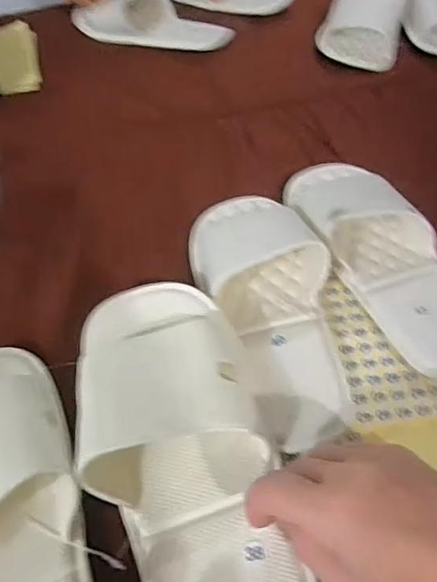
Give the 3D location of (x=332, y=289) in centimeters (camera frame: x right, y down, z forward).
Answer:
(9.8, -0.1, 42.4)

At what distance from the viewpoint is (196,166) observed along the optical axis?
1.731ft

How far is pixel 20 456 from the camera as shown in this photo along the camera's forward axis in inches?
11.97

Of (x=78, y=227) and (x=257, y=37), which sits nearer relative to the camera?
(x=78, y=227)

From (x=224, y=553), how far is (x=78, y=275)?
26.7 centimetres

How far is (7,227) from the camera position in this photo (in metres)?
0.498

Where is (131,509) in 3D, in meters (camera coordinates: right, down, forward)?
(-0.054, 0.136, 0.325)

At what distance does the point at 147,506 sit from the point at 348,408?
0.149 meters

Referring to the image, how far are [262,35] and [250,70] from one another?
0.340ft

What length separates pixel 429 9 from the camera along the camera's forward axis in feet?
2.118

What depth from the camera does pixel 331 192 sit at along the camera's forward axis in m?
0.467

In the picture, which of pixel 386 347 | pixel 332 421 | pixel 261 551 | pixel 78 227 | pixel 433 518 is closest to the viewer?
pixel 433 518

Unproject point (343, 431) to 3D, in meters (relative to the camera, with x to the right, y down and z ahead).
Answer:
(0.086, 0.096, 0.346)

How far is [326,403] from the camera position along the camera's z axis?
0.352 meters

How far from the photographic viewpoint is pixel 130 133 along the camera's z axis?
565mm

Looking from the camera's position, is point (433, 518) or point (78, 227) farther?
point (78, 227)

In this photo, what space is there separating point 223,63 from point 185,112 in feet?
0.436

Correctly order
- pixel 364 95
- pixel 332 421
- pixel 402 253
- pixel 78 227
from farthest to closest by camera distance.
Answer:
1. pixel 364 95
2. pixel 78 227
3. pixel 402 253
4. pixel 332 421

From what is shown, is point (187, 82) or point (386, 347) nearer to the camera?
point (386, 347)

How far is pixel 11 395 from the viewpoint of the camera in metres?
0.340

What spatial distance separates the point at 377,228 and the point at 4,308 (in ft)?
1.101

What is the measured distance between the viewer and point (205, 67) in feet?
2.163

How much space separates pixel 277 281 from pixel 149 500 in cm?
19.2
